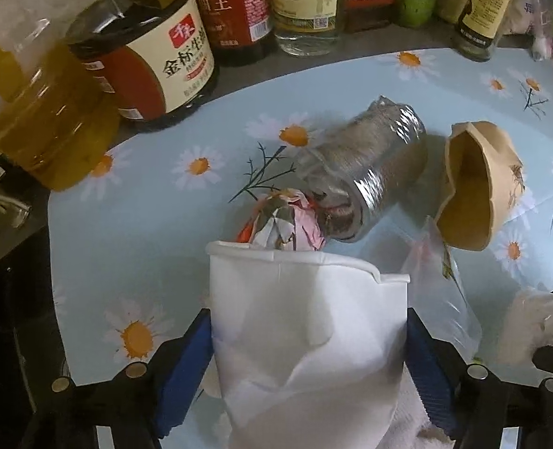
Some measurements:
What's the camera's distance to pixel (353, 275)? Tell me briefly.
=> I'd estimate 8.3 cm.
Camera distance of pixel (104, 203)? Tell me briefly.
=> It's about 21.4 cm away.
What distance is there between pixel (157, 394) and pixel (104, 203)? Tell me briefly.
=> ~19.8 cm
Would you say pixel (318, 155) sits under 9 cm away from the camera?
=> No.
